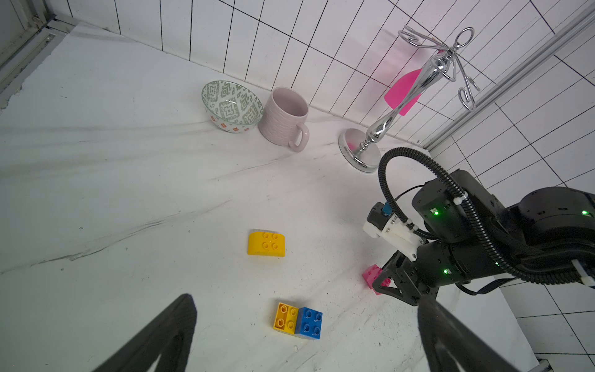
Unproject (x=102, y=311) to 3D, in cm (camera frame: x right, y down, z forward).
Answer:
(-22.7, 12.8, 23.0)

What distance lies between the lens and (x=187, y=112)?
1.346ft

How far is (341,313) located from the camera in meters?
0.36

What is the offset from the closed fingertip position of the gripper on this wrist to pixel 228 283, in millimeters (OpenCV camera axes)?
(-114, 80, 206)

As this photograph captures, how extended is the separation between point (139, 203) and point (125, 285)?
0.10m

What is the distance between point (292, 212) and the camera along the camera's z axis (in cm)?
41.4

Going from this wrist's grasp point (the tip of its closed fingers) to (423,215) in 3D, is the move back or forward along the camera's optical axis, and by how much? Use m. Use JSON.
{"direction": "forward", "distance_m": 0.163}

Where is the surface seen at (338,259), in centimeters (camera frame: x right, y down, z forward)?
(6.1, 13.4, 41.2)

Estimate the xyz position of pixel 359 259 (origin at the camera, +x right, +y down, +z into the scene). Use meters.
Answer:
(0.108, 0.141, 0.438)

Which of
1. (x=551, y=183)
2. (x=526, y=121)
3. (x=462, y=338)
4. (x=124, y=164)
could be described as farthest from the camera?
(x=526, y=121)

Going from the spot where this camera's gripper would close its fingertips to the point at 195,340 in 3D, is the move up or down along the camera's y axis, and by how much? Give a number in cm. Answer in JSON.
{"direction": "down", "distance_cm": 12.5}

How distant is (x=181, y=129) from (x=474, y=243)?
0.48 m

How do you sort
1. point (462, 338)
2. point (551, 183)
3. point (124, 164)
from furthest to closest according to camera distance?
point (551, 183) → point (124, 164) → point (462, 338)

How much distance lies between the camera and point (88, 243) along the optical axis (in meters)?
0.25

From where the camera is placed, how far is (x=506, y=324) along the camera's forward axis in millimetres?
569

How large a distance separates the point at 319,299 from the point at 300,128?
31.3 centimetres

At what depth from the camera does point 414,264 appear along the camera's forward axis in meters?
0.31

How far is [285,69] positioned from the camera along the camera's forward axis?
0.56 metres

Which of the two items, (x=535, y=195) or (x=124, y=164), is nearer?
(x=535, y=195)

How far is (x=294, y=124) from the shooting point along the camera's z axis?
0.44m

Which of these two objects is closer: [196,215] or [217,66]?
[196,215]

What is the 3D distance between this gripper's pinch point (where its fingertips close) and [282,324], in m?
0.24

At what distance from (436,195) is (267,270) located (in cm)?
26.1

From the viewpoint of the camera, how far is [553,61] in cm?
63.6

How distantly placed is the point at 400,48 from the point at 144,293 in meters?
0.73

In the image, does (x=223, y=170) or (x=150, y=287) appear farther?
(x=223, y=170)

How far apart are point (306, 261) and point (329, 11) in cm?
51.7
